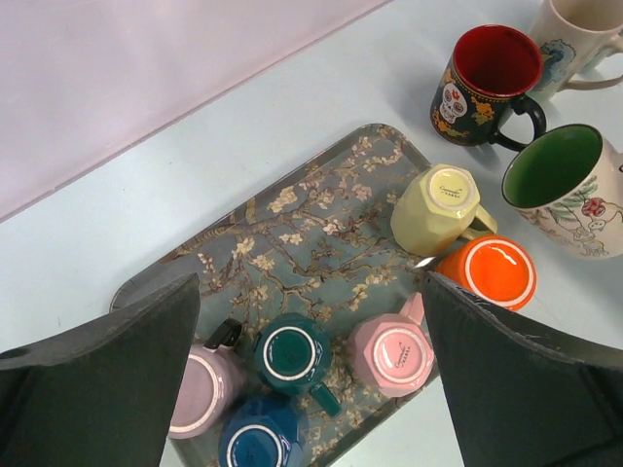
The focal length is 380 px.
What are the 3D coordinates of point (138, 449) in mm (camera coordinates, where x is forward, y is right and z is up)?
(99, -46, -56)

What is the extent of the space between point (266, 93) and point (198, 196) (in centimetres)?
18.7

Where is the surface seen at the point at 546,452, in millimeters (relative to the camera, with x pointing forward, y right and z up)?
(73, 45, -42)

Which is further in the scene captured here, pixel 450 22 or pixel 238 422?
pixel 450 22

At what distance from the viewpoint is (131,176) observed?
53.1cm

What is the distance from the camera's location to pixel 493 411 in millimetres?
91

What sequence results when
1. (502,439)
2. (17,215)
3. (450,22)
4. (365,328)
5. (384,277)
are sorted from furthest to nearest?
(450,22) > (17,215) > (384,277) > (365,328) > (502,439)

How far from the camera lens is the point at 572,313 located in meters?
0.458

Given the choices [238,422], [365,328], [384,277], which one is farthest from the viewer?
[384,277]

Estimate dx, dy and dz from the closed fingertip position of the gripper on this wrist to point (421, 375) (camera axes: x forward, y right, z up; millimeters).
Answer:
(187, 97, -106)

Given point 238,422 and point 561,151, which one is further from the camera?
point 561,151

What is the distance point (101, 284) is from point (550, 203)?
0.525 m

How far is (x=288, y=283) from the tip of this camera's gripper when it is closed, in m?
0.328

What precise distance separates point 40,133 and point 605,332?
28.30 inches

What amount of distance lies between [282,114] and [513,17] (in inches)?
15.93

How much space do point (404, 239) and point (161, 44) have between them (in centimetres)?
37.4

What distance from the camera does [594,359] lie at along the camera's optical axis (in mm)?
66

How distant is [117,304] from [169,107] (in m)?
0.278

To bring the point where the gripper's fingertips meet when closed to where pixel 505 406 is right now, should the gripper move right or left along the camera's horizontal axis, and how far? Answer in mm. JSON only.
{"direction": "right", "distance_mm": 45}

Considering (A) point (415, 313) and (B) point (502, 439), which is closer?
(B) point (502, 439)

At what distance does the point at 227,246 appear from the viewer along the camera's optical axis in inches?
19.32

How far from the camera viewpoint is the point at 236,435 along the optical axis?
322 mm

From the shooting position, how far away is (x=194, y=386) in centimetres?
36.0

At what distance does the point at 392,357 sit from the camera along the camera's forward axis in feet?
1.119

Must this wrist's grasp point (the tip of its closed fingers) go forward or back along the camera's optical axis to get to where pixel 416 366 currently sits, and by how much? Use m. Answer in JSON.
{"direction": "forward", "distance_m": 0.188}

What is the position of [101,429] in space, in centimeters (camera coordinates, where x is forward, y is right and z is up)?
(8.2, -4.6, -4.2)

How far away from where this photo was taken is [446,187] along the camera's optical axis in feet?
1.280
